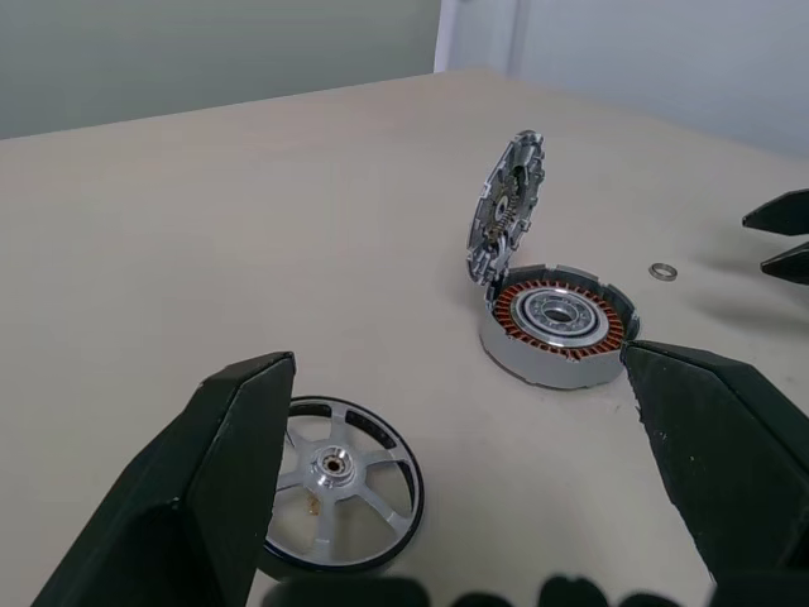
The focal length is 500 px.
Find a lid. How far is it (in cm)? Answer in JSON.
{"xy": [510, 195], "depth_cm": 27.5}
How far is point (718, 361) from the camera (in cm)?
7.8
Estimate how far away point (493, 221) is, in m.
0.266
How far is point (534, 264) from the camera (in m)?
0.311
